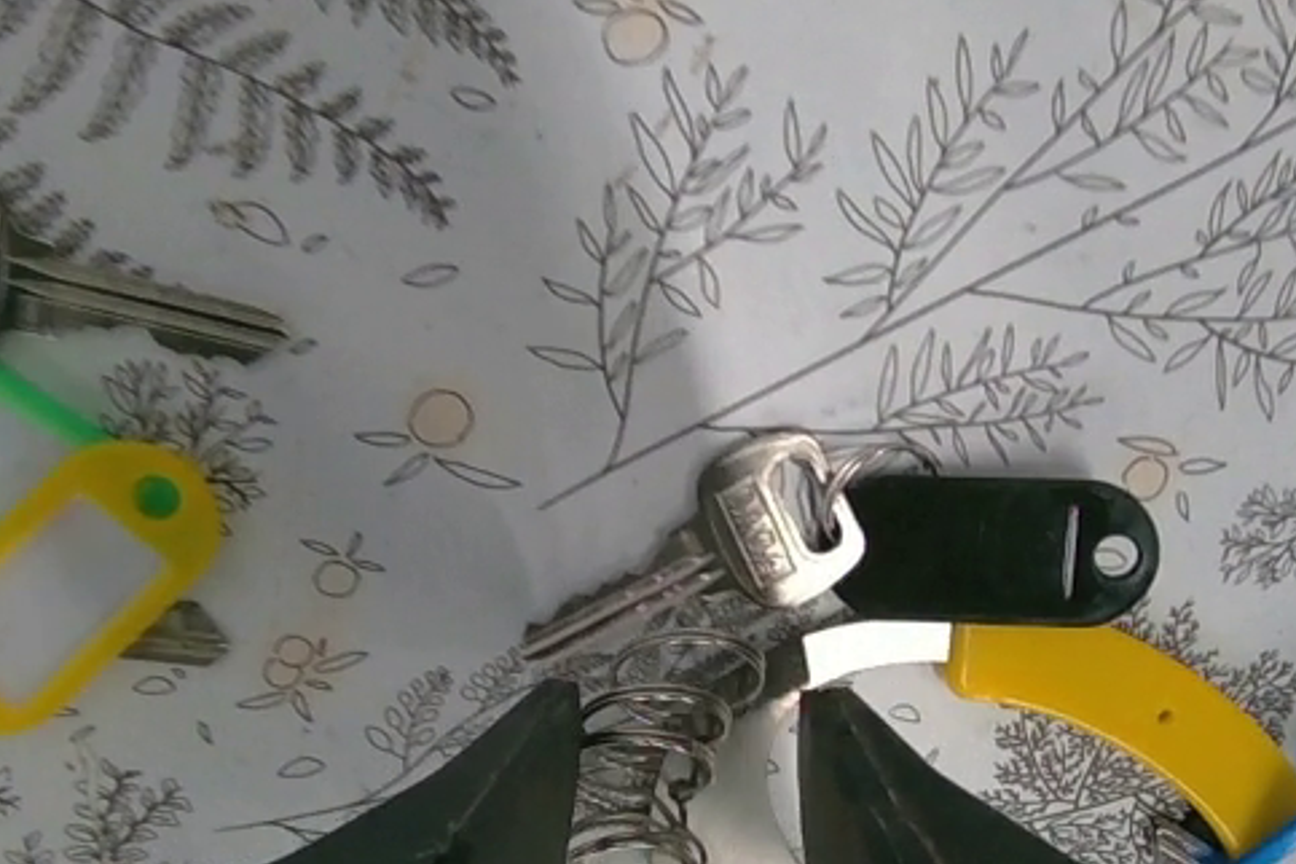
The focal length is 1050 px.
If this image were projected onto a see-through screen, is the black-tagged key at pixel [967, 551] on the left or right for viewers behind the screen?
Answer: left
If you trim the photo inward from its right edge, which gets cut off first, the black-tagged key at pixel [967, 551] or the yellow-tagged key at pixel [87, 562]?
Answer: the black-tagged key
